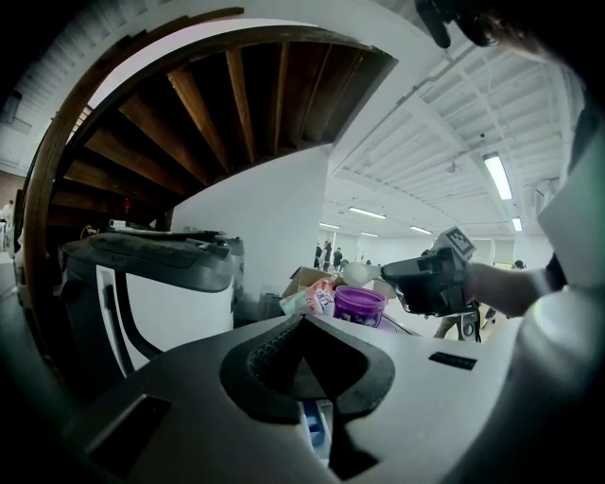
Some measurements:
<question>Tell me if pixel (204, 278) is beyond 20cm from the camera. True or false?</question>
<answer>true</answer>
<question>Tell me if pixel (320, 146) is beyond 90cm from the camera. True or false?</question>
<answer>true</answer>
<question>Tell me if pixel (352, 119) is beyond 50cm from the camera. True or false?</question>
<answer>true</answer>
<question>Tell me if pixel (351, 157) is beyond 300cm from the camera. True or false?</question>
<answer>false</answer>
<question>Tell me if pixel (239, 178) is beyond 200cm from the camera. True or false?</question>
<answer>false</answer>
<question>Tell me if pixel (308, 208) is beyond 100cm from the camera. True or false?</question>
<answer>true</answer>
